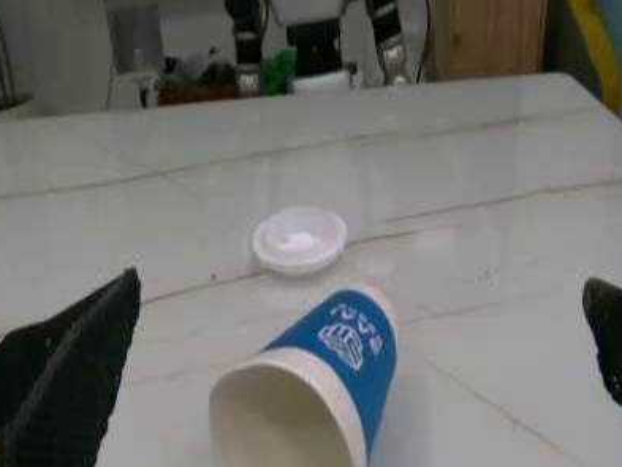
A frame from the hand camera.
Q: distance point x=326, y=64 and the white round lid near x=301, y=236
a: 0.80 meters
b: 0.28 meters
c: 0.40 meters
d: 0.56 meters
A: d
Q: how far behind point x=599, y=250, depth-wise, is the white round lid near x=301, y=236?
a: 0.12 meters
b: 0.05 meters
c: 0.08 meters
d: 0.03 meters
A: c
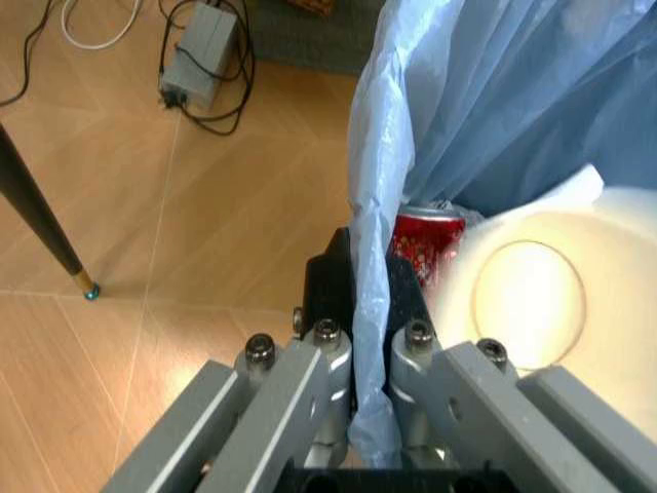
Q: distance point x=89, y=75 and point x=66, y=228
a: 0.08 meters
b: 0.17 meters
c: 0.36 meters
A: c
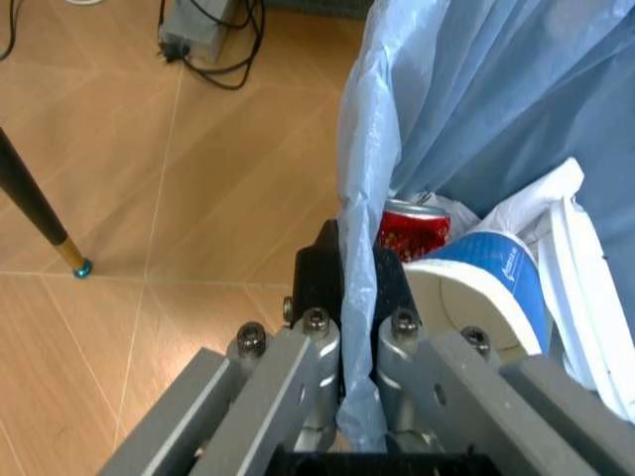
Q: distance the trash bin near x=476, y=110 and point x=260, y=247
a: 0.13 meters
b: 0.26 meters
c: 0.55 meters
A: c
